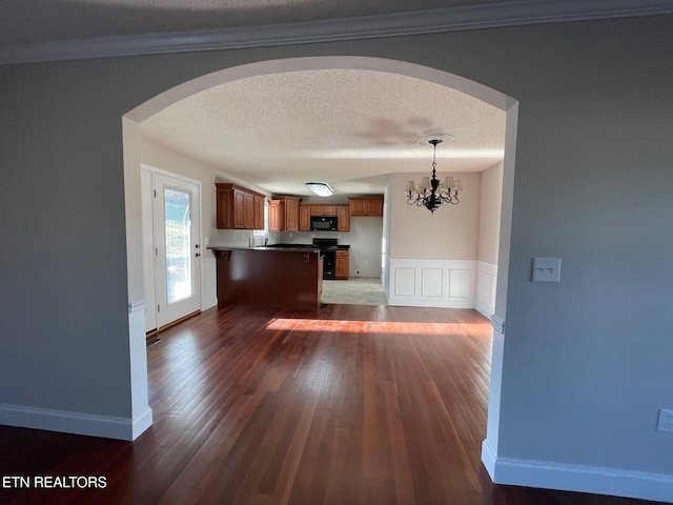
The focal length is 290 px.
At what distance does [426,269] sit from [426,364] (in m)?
2.55

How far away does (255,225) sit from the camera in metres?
6.10

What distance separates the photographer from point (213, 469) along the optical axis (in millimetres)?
1555

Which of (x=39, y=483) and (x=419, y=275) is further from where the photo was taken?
(x=419, y=275)

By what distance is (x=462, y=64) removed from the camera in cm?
141

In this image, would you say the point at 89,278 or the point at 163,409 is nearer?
the point at 89,278

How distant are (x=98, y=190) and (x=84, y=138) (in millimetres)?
309

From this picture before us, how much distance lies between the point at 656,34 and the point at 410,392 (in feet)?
8.20

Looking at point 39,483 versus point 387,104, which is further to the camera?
point 387,104

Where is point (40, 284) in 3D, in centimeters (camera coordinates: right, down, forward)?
(-183, 20, 180)

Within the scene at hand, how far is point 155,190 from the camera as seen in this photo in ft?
12.0

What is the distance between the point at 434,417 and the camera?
2.04 m

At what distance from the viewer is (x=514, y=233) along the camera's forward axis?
1.44 m

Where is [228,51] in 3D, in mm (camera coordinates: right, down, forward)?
(-571, -1066, 1543)

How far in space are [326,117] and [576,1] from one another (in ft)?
5.96

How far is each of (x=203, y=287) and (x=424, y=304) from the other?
3.81 m

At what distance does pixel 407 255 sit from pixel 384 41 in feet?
13.4

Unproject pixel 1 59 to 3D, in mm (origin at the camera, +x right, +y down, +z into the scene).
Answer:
(-1951, -1124, 1698)

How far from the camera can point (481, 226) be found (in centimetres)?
496

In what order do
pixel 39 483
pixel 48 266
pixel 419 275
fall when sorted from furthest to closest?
pixel 419 275
pixel 48 266
pixel 39 483

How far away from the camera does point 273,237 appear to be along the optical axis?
8.76 m

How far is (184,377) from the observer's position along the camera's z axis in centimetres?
257

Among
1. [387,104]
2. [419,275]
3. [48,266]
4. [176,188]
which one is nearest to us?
[48,266]
